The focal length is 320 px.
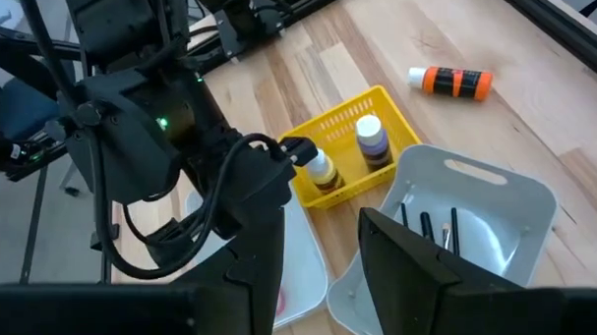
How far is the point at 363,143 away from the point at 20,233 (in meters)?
2.550

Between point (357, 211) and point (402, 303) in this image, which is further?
point (357, 211)

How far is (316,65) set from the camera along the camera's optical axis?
1.790ft

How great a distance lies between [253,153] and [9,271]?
2.468 metres

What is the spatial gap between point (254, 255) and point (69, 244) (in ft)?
7.301

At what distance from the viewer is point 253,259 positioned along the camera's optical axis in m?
0.068

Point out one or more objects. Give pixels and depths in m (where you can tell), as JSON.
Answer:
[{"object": "grey tray", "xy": [489, 179]}, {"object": "orange bottle", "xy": [451, 81], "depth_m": 0.410}, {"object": "yellow basket", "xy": [343, 117], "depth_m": 0.435}]

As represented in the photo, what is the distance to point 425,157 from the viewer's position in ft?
1.125

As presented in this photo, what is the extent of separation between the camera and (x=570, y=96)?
380 millimetres

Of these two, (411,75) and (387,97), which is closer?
(387,97)

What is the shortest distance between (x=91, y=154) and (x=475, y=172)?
367mm

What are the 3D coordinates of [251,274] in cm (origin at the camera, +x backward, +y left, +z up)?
(-6.3, 0.9, -2.1)

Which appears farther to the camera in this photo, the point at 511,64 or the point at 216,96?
the point at 216,96

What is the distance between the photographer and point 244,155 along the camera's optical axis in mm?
250

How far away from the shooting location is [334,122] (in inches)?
17.19

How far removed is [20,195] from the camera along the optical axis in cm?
220.5

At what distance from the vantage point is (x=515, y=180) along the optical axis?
29.6cm

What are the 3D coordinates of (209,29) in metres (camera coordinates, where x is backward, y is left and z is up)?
(-0.694, 0.194, 0.301)
